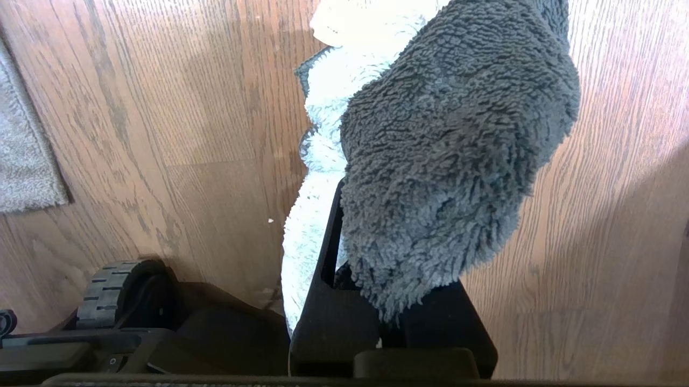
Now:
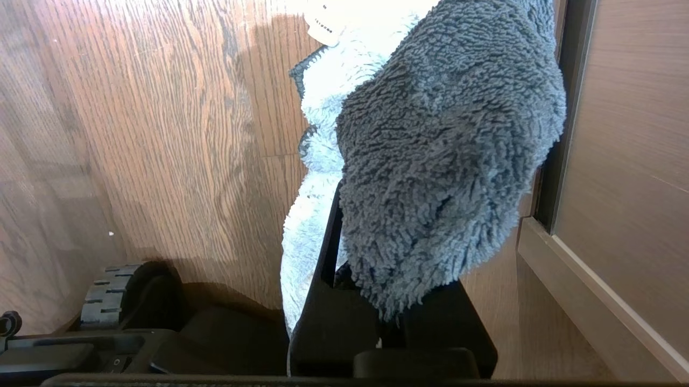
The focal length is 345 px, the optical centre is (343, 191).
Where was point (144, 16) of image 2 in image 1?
out of view
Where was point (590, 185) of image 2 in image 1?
out of view
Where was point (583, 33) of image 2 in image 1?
out of view
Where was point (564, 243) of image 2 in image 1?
out of view
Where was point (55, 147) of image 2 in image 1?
[232, 129]
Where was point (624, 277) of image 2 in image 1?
out of view
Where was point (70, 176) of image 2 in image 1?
[241, 159]
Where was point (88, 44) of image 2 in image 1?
[290, 22]
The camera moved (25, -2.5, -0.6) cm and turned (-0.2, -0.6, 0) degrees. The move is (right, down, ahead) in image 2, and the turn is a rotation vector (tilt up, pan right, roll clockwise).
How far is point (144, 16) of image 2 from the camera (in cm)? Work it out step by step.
Same point in image 1: out of view, so can't triangulate
Estimated depth ≈ 40.0 cm
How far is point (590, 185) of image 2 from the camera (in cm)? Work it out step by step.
Same point in image 1: out of view, so can't triangulate
Estimated depth ≈ 35.9 cm
